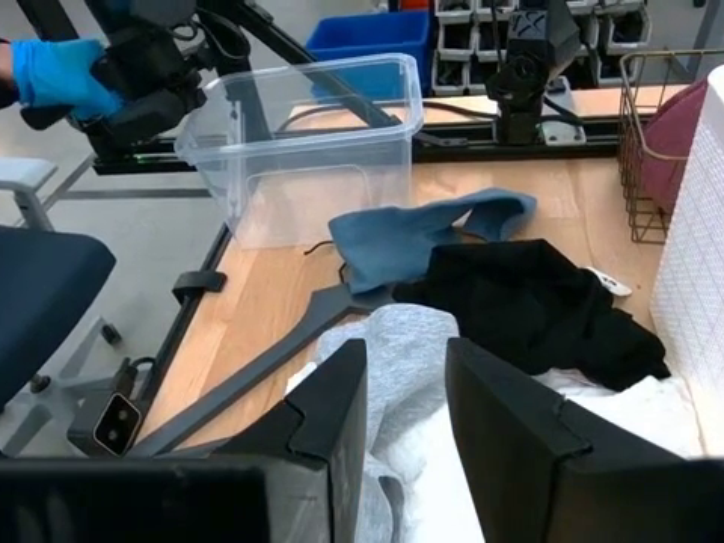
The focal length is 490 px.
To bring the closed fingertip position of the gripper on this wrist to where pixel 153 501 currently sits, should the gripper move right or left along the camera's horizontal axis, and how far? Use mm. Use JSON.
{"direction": "left", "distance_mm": 24}

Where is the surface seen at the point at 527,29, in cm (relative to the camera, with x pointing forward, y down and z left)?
(55.5, -27.6, -18.8)

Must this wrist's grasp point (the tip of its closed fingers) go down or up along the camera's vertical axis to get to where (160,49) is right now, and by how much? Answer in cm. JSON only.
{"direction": "up", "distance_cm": 22.1}

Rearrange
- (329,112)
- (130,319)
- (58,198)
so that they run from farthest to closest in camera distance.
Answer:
(58,198)
(130,319)
(329,112)

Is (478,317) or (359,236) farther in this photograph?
(359,236)

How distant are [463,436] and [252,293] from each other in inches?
18.98

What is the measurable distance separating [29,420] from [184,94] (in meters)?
1.269

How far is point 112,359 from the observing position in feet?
5.402

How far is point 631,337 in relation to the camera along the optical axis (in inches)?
15.10

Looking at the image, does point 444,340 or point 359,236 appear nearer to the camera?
point 444,340

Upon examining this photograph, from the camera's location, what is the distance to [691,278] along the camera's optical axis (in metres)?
0.359

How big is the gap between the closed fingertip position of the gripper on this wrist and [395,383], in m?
0.208

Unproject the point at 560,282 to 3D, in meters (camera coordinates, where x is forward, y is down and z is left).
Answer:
(0.429, 0.010, -0.174)

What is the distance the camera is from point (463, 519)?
0.286 meters

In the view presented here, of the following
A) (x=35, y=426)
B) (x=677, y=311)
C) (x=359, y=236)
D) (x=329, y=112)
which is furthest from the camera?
(x=35, y=426)

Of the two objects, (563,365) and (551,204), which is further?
(551,204)

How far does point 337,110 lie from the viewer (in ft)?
2.117

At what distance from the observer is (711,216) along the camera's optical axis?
325 millimetres

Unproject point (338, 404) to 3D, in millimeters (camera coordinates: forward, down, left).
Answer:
(71, 20, 3)

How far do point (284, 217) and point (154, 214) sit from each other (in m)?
1.929

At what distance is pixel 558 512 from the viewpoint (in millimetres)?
58

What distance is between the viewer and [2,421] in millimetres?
1310

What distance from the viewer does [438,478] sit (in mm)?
302

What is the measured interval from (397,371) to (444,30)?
7.326 feet

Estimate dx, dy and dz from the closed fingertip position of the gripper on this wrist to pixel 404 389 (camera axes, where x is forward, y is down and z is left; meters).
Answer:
(0.202, 0.056, -0.018)

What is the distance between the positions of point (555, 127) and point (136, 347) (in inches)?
59.86

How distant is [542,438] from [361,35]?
282.8 cm
